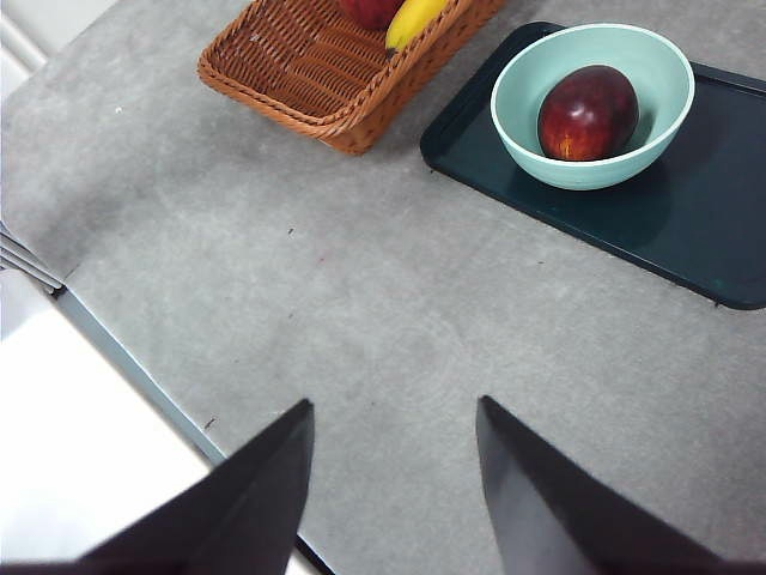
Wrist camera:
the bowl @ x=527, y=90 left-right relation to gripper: Right.
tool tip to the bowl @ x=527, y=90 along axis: 12 in.
